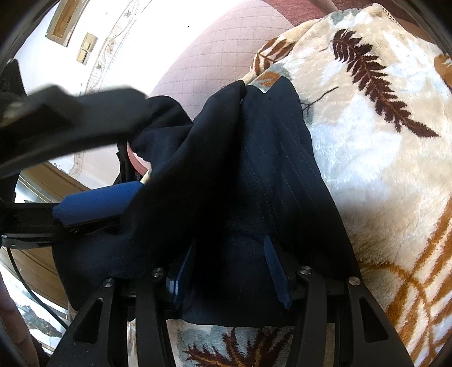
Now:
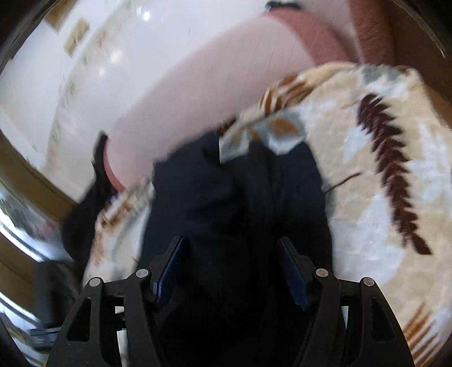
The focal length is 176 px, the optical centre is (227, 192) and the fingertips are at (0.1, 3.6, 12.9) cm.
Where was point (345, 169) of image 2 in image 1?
[323, 89]
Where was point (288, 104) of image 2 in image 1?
[275, 61]
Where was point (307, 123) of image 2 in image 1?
[291, 70]
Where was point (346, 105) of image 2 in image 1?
[323, 47]
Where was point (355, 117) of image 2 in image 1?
[332, 54]
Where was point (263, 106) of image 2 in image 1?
[254, 68]
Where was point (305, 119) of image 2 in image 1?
[289, 67]
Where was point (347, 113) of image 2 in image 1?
[325, 53]
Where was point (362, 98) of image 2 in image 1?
[333, 36]
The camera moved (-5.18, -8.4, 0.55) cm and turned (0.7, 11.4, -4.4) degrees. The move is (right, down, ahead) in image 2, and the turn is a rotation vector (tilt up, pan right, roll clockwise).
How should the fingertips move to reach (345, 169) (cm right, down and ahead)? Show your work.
In image 1: (323, 89)
Lens distortion: too large to triangulate
Estimated depth ≈ 17.3 cm
Right of the camera ≈ 14.0 cm
Down from the camera ≈ -2.7 cm
Offset = (right, down, depth) - fingertips = (14.0, -2.7, 17.3) - (0.1, 3.6, 12.9) = (13.9, -6.3, 4.4) cm
Would closing now pinch that exact spot? no
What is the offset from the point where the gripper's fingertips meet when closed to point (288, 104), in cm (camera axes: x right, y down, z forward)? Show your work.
In image 1: (275, 61)
Lens distortion: too large to triangulate
Estimated depth ≈ 26.9 cm
Right of the camera ≈ 10.6 cm
Down from the camera ≈ -15.5 cm
Offset = (right, down, depth) - fingertips = (10.6, -15.5, 26.9) - (0.1, 3.6, 12.9) = (10.5, -19.1, 14.0) cm
Would closing now pinch that exact spot? no
